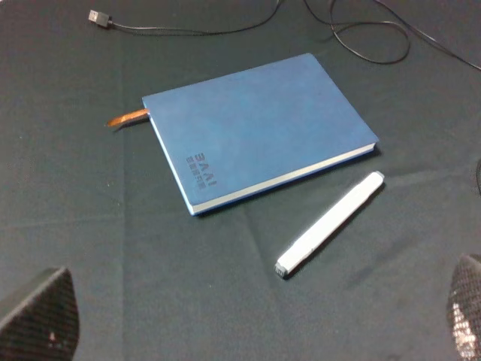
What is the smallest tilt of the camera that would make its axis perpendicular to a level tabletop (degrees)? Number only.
36
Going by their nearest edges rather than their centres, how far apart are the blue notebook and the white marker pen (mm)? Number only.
21
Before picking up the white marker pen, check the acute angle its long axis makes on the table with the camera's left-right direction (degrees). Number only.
44
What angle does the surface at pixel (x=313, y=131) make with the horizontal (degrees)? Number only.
1
